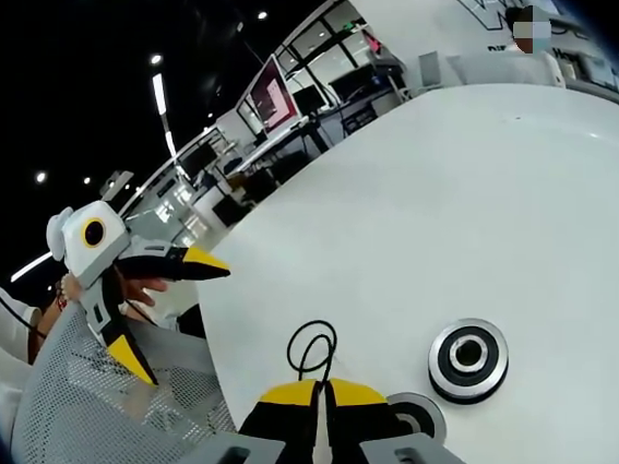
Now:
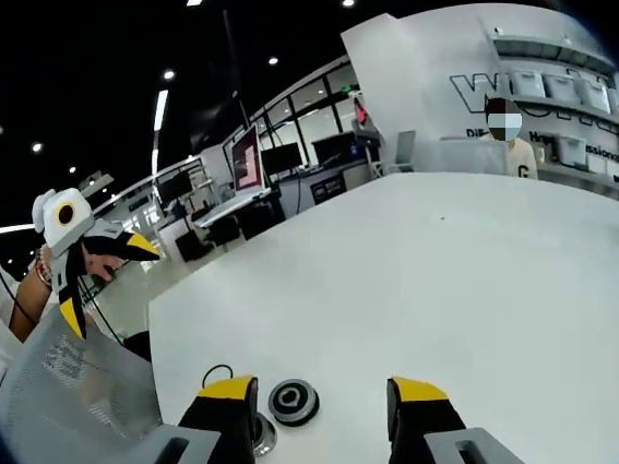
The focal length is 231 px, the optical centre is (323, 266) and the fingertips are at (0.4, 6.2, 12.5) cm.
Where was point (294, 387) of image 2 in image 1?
[473, 333]
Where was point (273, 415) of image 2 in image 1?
[436, 388]
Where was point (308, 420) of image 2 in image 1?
[494, 391]
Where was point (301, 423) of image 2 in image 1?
[486, 395]
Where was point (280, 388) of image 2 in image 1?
[449, 336]
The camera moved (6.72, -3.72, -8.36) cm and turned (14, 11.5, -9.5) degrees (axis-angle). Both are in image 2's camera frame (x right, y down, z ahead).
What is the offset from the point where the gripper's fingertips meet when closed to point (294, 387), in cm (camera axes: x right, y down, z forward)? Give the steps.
Same point in image 1: (473, 333)
Lens distortion: too large to triangulate
Depth by eye ≈ 17.9 cm
Right of the camera ≈ -2.5 cm
Down from the camera ≈ 10.3 cm
From the fingertips = (right, down, depth) − fingertips = (-2.5, 10.3, 17.9) − (0.4, 6.2, 12.5) = (-2.9, 4.1, 5.4) cm
Between the fingers? no
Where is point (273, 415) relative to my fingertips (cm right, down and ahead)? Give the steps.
Same point in image 1: (436, 388)
Lens distortion: too large to triangulate
Depth by eye ≈ 16.2 cm
Right of the camera ≈ -4.2 cm
Down from the camera ≈ 12.5 cm
From the fingertips = (right, down, depth) − fingertips = (-4.2, 12.5, 16.2) − (0.4, 6.2, 12.5) = (-4.6, 6.3, 3.7) cm
Between the fingers? no
